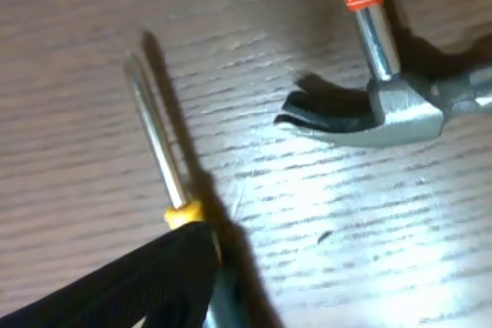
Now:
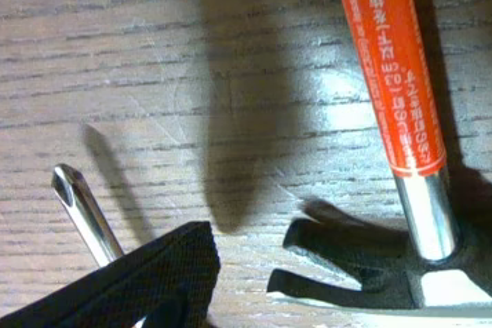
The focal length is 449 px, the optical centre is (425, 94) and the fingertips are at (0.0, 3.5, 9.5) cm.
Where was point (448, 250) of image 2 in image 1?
[396, 69]
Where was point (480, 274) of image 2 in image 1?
[419, 88]
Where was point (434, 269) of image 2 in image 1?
[388, 85]
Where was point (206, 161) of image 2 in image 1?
[226, 50]
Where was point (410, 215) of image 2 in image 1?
[366, 43]
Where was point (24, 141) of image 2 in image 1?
[104, 51]
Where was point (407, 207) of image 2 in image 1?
[363, 37]
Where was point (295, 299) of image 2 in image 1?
[299, 130]
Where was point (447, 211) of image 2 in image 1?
[391, 43]
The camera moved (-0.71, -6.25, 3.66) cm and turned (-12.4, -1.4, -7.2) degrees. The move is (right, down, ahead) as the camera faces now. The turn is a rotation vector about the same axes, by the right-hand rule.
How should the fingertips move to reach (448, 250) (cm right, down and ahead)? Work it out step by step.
Same point in image 1: (396, 69)
Lens distortion: small
With the camera's turn undone = (396, 69) rotated by (12.4, 1.4, 7.2) degrees = (416, -34)
Shift in y = -34 - 250 = -284 px
Pixels from centre = -34 - 94 = -128 px
Depth = (focal length * move down - pixels from centre * move ahead) / shift = (449 * (-6.25) - (-128) * 3.66) / (-284) = (-2806.25 - (-468.48)) / (-284) = -2337.77 / (-284) = 8.2 cm
Right of the camera = (x - centre x) * depth / focal length = (448 - 425) * 8.2 / 449 = 0.4 cm
Down from the camera = (y - centre y) * depth / focal length = (250 - 94) * 8.2 / 449 = 2.8 cm
Offset = (right, down, depth) - fingertips = (0.4, 2.8, 8.2) - (0.0, 3.5, 9.5) = (0.4, -0.7, -1.3) cm
Between the fingers? maybe
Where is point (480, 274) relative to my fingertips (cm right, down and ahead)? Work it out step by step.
Same point in image 1: (419, 88)
Lens distortion: small
With the camera's turn undone = (419, 88) rotated by (12.4, 1.4, 7.2) degrees = (437, -11)
Shift in y = -11 - 274 = -285 px
Pixels from centre = -11 - 94 = -105 px
Depth = (focal length * move down - pixels from centre * move ahead) / shift = (449 * (-6.25) - (-105) * 3.66) / (-285) = (-2806.25 - (-384.3)) / (-285) = -2421.95 / (-285) = 8.5 cm
Right of the camera = (x - centre x) * depth / focal length = (480 - 425) * 8.5 / 449 = 1.0 cm
Down from the camera = (y - centre y) * depth / focal length = (274 - 94) * 8.5 / 449 = 3.4 cm
Offset = (right, down, depth) - fingertips = (1.0, 3.4, 8.5) - (0.0, 3.5, 9.5) = (1.0, -0.1, -1.0) cm
Between the fingers? yes
